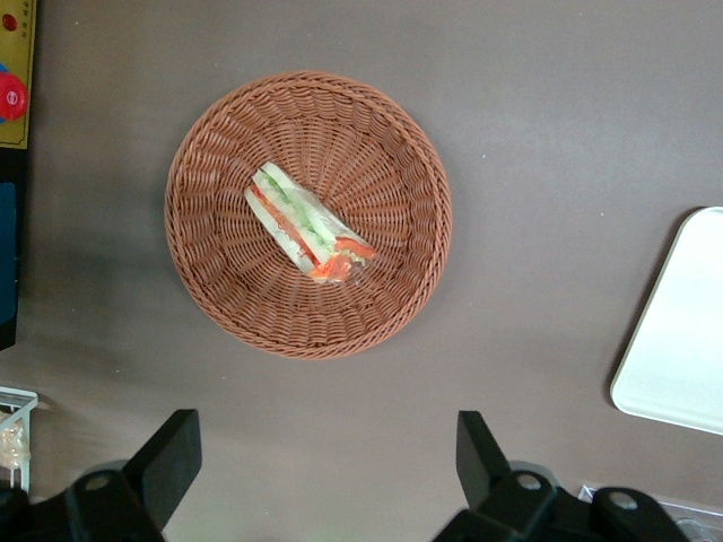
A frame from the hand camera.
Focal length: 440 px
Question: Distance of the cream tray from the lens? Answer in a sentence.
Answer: I'd say 52.7 cm.

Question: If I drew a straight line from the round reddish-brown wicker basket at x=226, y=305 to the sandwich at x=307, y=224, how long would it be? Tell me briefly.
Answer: Straight line: 15.1 cm.

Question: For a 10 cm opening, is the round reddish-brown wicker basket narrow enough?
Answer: no

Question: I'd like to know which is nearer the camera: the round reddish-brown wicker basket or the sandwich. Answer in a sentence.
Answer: Pretty sure it's the sandwich.

